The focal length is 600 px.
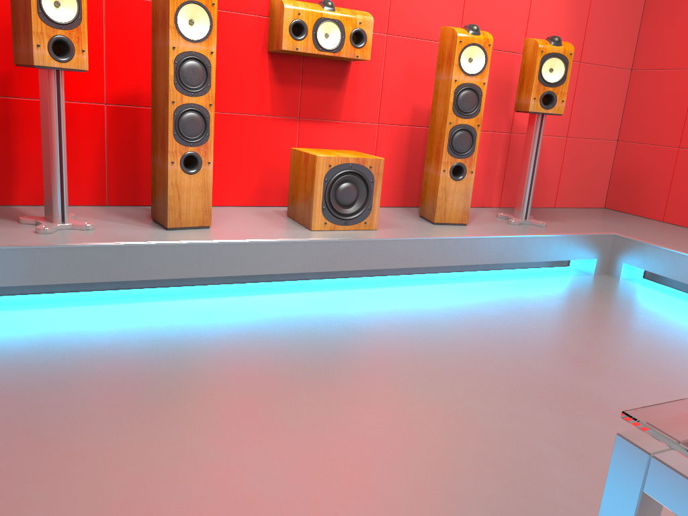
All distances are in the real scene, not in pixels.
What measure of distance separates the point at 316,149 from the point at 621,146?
2528 millimetres

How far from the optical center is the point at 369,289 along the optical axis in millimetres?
2868

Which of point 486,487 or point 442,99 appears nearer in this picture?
point 486,487

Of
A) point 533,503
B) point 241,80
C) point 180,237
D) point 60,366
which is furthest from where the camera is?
point 241,80

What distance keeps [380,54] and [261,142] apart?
2.83 feet

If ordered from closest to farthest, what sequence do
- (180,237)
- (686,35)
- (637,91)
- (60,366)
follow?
(60,366), (180,237), (686,35), (637,91)

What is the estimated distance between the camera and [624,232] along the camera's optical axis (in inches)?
139

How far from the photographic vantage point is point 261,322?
2333 mm

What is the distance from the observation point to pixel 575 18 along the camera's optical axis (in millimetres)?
3924

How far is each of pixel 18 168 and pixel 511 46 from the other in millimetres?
2916

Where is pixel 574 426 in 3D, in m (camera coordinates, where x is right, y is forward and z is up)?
(0.68, 1.74, -0.49)

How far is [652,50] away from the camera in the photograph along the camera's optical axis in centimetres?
410

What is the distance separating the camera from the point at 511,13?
12.2 feet

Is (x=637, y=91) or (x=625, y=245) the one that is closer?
(x=625, y=245)

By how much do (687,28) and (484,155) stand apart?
5.07 feet

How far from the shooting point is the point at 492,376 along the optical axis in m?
2.03

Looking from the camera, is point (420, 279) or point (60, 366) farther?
point (420, 279)

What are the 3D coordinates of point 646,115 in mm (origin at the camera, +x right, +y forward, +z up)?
(2107, 4157, 996)

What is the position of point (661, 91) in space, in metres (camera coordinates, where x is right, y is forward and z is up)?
(2.16, 4.05, 1.13)

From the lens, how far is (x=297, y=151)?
2973 mm

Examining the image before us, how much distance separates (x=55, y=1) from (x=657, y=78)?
3716 mm

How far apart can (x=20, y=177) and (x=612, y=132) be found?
383cm

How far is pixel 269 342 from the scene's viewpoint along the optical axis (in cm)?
215
